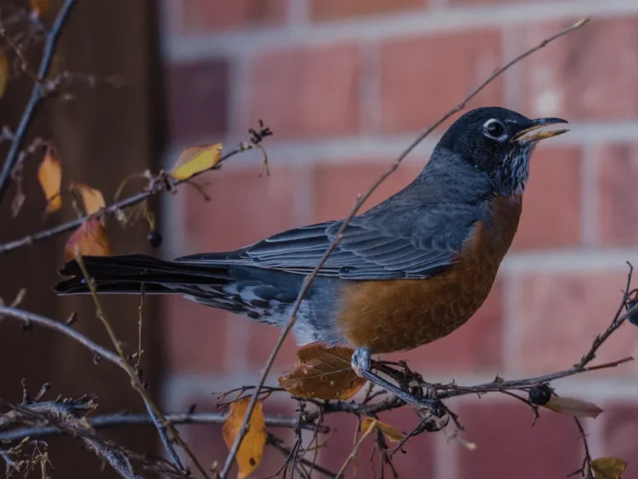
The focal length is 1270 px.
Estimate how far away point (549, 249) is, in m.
0.79
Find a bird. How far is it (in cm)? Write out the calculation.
Location: (373, 255)
Opposite edges: (54, 289), (564, 132)
Apparent size = sqrt((564 - 54)**2 + (289 - 132)**2) = 534 px
Actual size ~ 25.8 cm
Distance from the camera = focal length * actual size / apparent size = 1270 * 25.8 / 534 = 61.4 cm
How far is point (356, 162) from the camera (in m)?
0.83
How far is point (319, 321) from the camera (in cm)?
60.2
